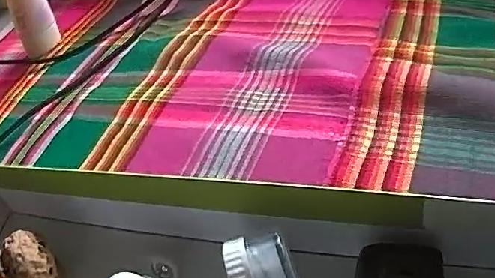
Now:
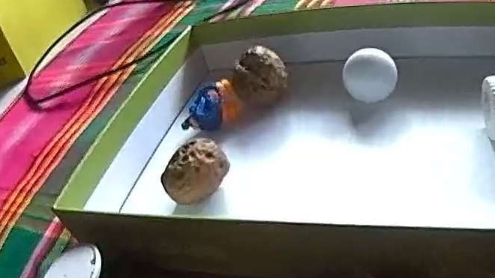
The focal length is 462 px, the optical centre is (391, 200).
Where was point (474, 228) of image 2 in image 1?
out of view
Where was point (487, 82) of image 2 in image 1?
out of view
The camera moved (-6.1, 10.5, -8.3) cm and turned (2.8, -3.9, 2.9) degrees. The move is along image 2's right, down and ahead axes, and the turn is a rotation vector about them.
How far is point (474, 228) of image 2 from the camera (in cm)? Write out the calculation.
Match in image 1: out of view, so can't triangulate
Estimated depth ≈ 12.4 cm
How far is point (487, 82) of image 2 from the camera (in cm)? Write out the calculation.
Match in image 1: out of view, so can't triangulate
Estimated depth ≈ 18.4 cm
